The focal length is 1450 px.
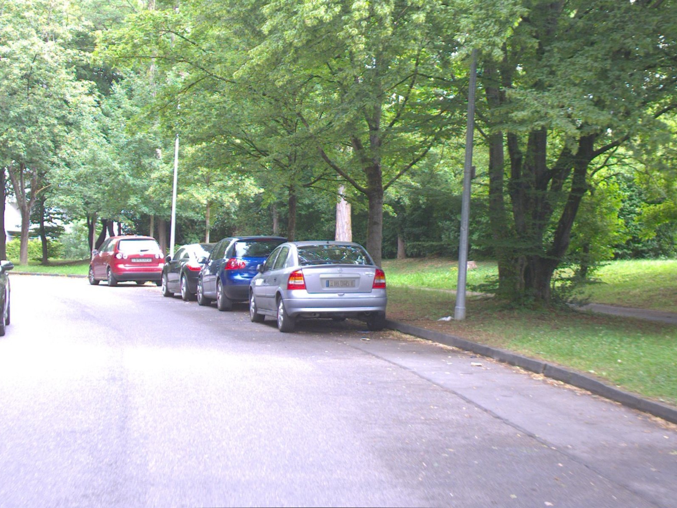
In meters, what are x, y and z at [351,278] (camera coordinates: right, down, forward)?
(0.20, 0.38, 22.23)

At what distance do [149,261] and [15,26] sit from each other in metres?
27.8

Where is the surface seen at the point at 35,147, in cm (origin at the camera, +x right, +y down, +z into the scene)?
(-1384, -481, 6602)

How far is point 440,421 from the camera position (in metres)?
12.1

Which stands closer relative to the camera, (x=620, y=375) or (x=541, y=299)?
(x=620, y=375)

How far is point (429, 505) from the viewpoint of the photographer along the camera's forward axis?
821 centimetres

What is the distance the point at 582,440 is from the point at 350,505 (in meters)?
3.31

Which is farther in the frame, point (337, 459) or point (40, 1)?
point (40, 1)

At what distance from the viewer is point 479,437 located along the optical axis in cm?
1111

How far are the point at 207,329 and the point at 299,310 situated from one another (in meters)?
2.00

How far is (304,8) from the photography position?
1930 centimetres

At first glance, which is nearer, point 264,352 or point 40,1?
point 264,352

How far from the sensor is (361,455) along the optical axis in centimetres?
1015

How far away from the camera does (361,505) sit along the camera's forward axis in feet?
26.9

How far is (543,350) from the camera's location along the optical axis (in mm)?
17147

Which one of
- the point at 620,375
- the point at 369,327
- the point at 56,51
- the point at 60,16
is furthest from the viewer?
the point at 60,16

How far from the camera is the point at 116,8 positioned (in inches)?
3017

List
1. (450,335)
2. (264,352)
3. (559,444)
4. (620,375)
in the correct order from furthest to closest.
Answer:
(450,335) > (264,352) > (620,375) > (559,444)

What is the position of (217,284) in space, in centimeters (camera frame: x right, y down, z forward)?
(-259, 64, 3088)

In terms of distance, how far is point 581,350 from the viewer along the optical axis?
1626 cm

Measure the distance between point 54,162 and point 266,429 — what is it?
5813 centimetres

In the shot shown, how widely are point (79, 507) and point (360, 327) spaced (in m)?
15.8

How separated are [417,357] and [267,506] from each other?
9.72m
